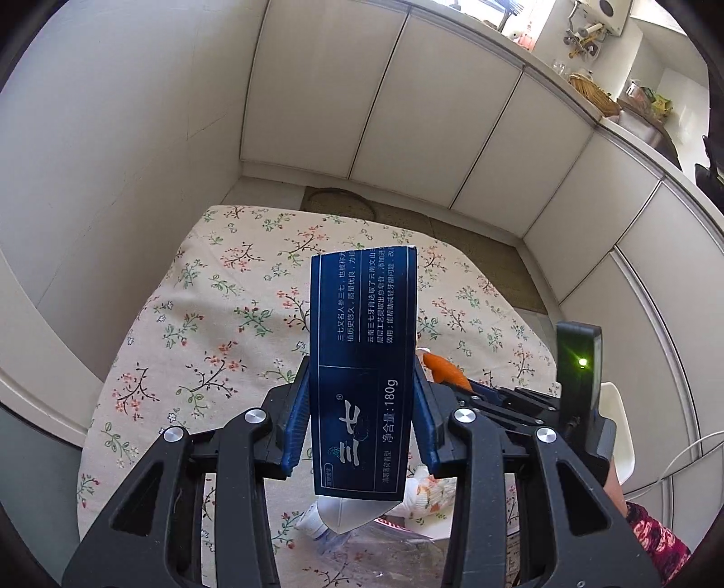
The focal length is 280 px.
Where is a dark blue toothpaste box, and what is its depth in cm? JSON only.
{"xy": [363, 315], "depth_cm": 10.2}
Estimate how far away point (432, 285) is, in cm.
40.4
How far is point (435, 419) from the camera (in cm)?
7.6
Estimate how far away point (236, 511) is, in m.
0.041
